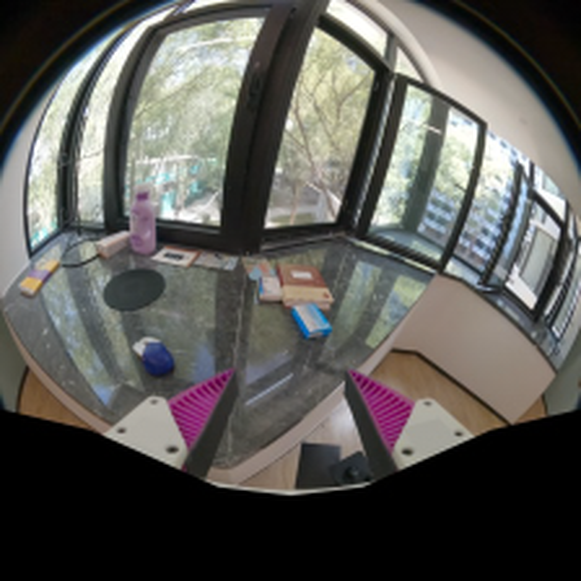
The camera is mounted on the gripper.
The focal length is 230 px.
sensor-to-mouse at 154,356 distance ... 15.0 inches
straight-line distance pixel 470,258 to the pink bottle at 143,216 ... 82.3 inches
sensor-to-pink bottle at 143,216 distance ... 26.1 inches
